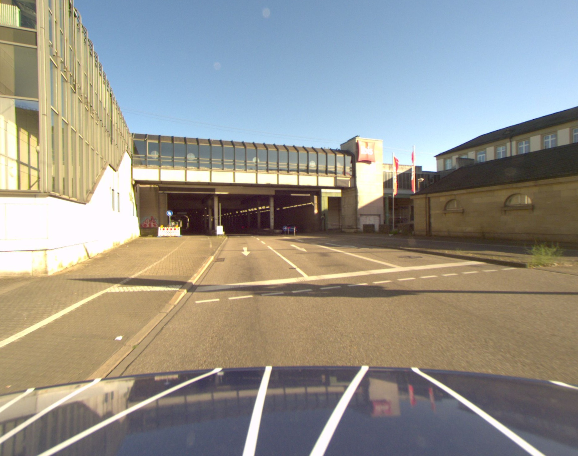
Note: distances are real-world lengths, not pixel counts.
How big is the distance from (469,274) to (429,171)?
45.5 m

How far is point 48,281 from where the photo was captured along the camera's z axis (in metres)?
7.46

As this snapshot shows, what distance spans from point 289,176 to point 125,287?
2557 centimetres

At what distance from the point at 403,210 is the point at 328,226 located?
19.6m

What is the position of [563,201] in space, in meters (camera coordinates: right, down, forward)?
(14.98, -1.44, 16.73)

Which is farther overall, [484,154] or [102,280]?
[484,154]

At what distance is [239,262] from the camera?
41.1 feet

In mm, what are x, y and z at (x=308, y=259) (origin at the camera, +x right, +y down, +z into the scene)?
(821, 1360, 12533)

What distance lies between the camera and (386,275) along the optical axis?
8410 millimetres

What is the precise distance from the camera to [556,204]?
17013 mm

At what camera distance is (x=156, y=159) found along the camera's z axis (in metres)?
25.8

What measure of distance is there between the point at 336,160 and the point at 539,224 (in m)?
19.9

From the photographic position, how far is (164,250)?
54.8 ft

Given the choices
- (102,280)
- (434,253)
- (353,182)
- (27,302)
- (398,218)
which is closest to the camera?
(27,302)

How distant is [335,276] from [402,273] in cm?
201

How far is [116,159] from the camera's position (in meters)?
18.3

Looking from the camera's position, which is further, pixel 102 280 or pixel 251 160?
pixel 251 160

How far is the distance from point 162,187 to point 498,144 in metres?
49.0

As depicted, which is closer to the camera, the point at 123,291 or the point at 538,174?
the point at 123,291

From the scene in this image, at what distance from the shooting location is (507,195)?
1926cm

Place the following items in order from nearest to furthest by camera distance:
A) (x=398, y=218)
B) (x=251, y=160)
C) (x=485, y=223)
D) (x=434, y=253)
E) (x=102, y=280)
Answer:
(x=102, y=280) → (x=434, y=253) → (x=485, y=223) → (x=251, y=160) → (x=398, y=218)

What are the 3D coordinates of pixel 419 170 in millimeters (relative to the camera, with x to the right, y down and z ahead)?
(21180, -9486, 48011)

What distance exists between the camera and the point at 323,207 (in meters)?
41.4
